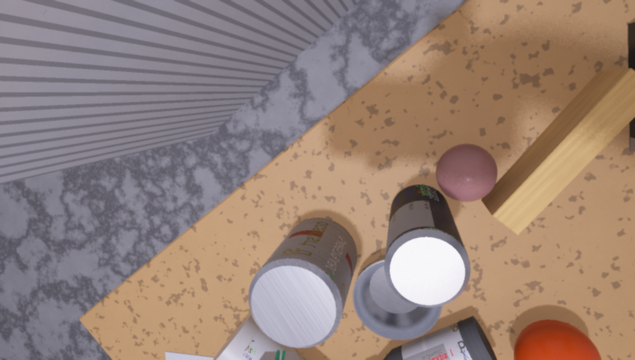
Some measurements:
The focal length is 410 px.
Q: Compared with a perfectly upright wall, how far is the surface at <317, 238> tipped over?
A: 0°
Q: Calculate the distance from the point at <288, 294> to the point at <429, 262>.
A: 4.3 inches
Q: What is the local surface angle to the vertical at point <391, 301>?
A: 90°
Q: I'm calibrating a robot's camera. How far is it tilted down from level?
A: 73°
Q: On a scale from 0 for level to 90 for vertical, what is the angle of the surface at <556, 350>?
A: 50°
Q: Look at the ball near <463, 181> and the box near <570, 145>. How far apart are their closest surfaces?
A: 0.3 inches
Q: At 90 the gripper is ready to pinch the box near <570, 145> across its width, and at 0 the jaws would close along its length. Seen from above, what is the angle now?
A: 56°
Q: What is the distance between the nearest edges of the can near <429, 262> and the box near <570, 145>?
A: 1.1 inches
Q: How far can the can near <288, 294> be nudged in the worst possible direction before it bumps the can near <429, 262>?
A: 1.6 inches
